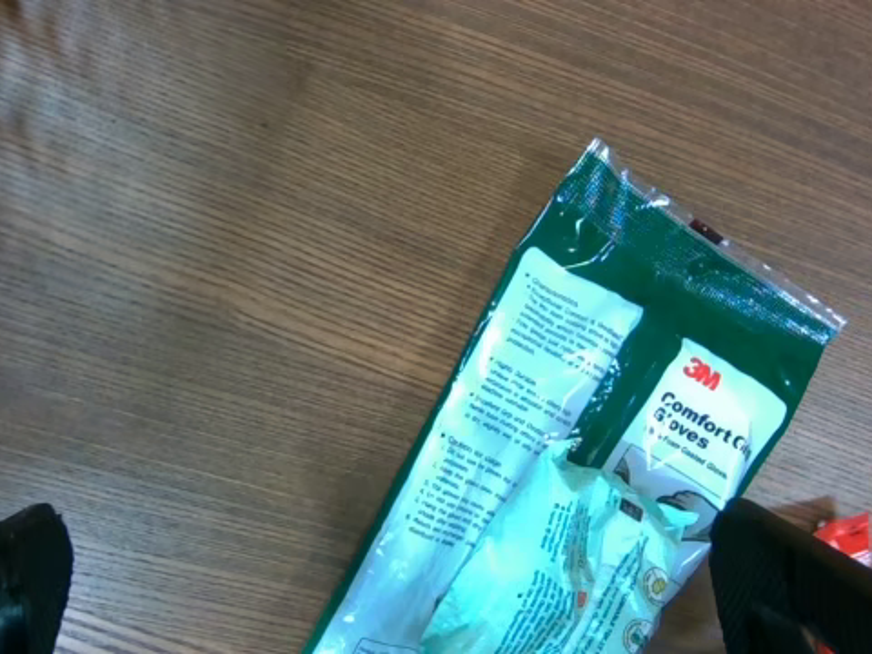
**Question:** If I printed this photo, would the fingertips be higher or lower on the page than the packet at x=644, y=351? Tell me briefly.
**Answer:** In the photo, the fingertips appear lower than the packet at x=644, y=351.

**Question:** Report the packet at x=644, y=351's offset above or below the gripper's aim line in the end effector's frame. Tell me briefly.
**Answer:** Move the gripper 3.6 cm down.

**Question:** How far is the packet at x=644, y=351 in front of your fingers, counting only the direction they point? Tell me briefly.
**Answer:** Roughly 13.1 cm.

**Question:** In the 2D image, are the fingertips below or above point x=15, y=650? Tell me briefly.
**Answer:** In the 2D image, the fingertips are above point x=15, y=650.

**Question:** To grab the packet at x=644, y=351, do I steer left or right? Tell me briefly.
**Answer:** The packet at x=644, y=351? right.

